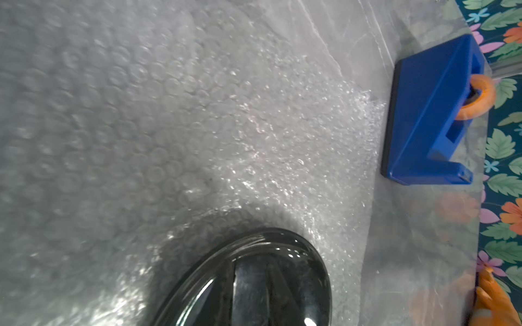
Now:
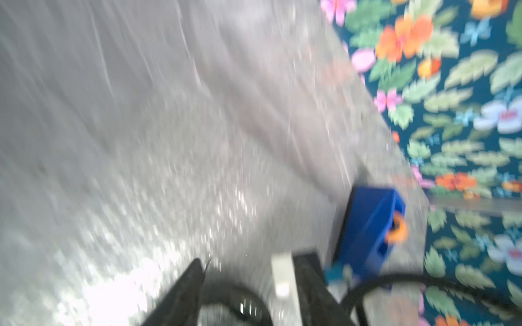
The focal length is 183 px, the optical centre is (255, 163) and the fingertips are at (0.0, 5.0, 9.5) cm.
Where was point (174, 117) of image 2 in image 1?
out of view
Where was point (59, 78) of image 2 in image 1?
out of view
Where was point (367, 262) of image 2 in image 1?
[433, 149]
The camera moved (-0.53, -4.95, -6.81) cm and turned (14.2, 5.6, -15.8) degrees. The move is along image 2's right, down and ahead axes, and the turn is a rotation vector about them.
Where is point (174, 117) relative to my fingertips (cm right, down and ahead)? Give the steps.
Match in image 1: out of view, so can't triangulate
Estimated depth ~ 17.0 cm
Right of the camera ~ -7.6 cm
Down from the camera ~ -4.0 cm
Offset = (right, down, depth) - fingertips = (-7.6, -4.0, 17.0) - (0.0, 5.0, 9.5) = (-7.6, -9.0, 7.5) cm
Between the fingers? no
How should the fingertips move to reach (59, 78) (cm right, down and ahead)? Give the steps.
Match in image 1: out of view, so can't triangulate
Estimated depth ~ 13.0 cm
Right of the camera ~ -14.0 cm
Down from the camera ~ -5.7 cm
Offset = (right, down, depth) - fingertips = (-14.0, -5.7, 13.0) - (0.0, 5.0, 9.5) = (-14.0, -10.7, 3.5) cm
Between the fingers? no
